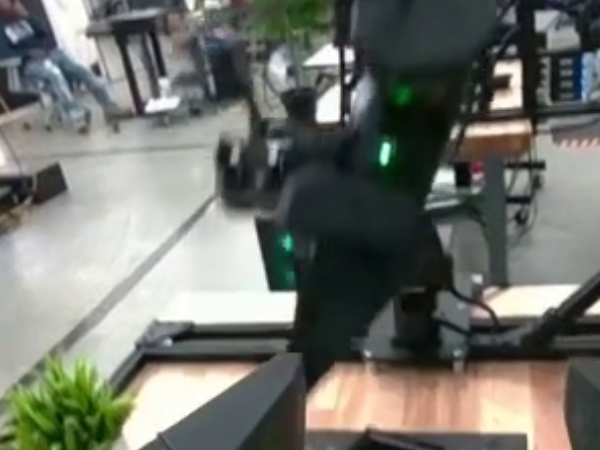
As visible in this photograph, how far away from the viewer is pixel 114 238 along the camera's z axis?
4.034m

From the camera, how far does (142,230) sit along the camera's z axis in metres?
4.096

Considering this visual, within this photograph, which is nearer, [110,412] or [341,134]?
[341,134]

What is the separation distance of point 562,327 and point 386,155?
48.4cm

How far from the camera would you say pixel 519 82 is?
200.6 centimetres

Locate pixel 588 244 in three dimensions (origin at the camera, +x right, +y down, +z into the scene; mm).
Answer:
(1265, 81, 2744)

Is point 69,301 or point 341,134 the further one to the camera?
point 69,301

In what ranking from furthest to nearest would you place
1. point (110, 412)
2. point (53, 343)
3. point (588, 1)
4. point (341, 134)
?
point (53, 343) > point (588, 1) > point (110, 412) > point (341, 134)

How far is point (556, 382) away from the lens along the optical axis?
27.67 inches

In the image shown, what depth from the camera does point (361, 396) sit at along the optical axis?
0.750m

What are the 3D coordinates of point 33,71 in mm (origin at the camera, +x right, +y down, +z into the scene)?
(-1984, -1140, 5353)

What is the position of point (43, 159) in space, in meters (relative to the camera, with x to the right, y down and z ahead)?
(-1.980, -0.500, 5.490)

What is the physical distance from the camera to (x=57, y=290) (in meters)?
3.476

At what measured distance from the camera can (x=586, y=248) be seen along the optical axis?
8.885 ft

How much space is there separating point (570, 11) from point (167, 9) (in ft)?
13.153

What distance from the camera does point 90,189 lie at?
5.041m

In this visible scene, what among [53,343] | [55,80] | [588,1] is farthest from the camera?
[55,80]

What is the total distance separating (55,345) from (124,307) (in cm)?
35.6

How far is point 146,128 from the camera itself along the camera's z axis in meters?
6.182

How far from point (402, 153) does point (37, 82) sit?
18.254ft

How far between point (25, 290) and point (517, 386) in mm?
3280

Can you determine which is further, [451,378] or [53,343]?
[53,343]

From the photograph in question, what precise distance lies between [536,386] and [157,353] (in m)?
0.504
